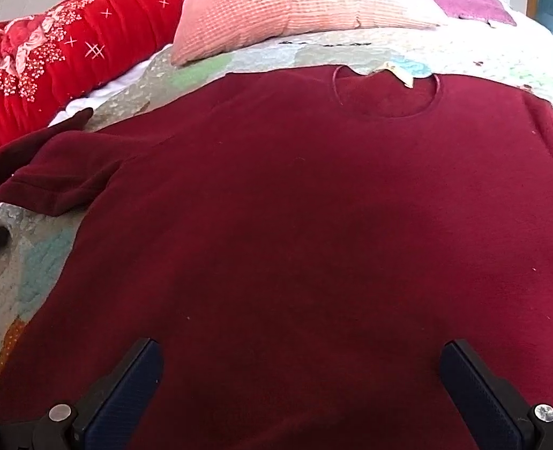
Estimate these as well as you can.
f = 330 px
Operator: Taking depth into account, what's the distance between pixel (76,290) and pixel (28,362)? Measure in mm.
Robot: roughly 53 mm
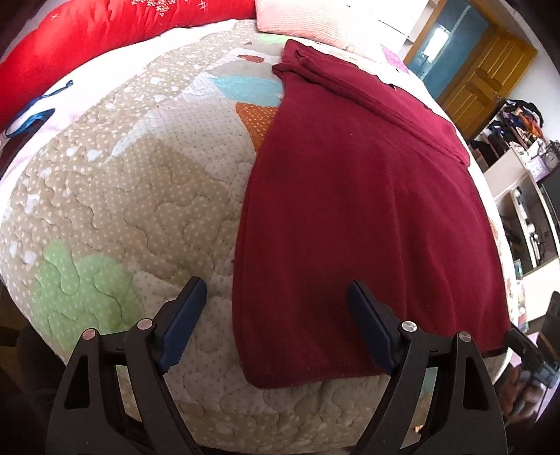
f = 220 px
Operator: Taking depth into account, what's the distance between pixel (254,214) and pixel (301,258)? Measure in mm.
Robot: roughly 36 mm
